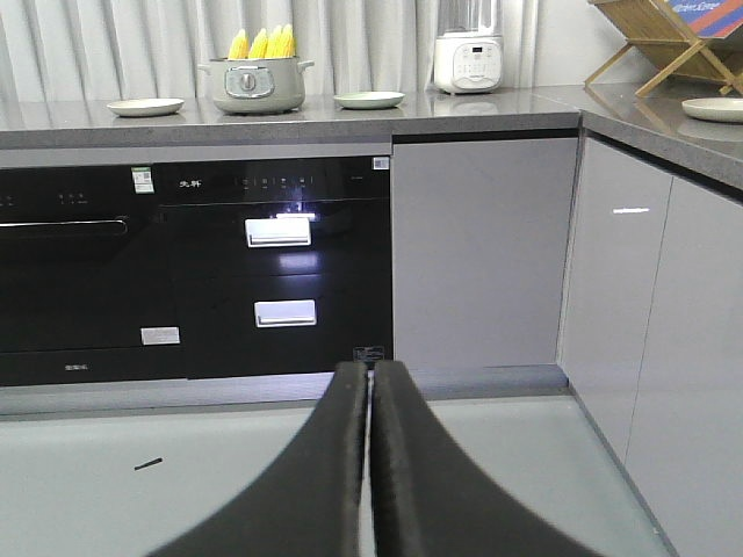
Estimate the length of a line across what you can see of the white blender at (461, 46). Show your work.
Real size: about 20.5 cm
Edges: (435, 46), (502, 46)
Size in pixels = 502 - 435 = 67 px
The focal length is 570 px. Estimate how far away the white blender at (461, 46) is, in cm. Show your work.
Distance = focal length * real size / size in pixels = 570 * 20.5 / 67 = 174.4 cm
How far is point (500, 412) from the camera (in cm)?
165.0
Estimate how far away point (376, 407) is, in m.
0.098
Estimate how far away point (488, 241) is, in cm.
152.9
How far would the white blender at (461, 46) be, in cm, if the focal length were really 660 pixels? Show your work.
Distance = focal length * real size / size in pixels = 660 * 20.5 / 67 = 201.9 cm
